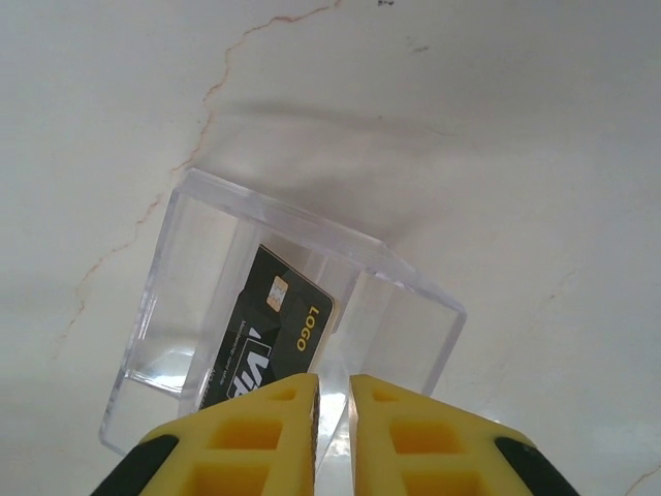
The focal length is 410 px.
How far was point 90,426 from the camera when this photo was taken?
20.3 centimetres

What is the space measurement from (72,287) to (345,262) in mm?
131

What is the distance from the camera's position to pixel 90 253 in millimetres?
189

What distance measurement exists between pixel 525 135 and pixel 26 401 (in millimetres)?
268

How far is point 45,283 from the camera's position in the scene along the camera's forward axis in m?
0.19

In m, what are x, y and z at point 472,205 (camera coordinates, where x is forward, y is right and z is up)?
(0.172, 0.061, 0.018)

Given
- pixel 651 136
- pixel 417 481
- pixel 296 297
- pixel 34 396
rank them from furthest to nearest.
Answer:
pixel 34 396, pixel 651 136, pixel 296 297, pixel 417 481

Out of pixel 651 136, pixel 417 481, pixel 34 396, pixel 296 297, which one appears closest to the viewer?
pixel 417 481

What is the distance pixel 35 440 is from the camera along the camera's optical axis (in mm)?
207

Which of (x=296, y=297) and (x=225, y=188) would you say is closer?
(x=296, y=297)

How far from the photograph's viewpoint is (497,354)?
0.593ft

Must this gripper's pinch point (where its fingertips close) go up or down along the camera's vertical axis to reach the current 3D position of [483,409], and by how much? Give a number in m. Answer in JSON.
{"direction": "down", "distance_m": 0.041}

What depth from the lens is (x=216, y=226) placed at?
0.600 feet

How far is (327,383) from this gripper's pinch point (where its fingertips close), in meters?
0.10

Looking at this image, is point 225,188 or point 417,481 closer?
point 417,481

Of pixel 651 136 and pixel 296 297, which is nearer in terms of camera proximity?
pixel 296 297

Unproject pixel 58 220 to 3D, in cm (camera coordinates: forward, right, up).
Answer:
(18.8, -12.6, 1.3)

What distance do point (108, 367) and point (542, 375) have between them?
204 mm

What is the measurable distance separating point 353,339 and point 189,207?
0.313 feet

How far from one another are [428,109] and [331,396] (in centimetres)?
13.5

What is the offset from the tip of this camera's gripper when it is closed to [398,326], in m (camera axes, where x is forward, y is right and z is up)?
(0.088, 0.030, -0.001)

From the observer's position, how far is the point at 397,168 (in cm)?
17.3

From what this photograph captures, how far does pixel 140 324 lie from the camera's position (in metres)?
0.19

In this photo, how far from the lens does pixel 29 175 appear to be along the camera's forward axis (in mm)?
186

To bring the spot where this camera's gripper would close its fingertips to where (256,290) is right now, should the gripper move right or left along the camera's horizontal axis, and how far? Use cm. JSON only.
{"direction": "left", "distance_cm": 2.8}

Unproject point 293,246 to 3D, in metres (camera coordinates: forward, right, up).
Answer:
(0.176, -0.015, 0.001)

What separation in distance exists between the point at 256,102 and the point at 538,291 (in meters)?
0.15
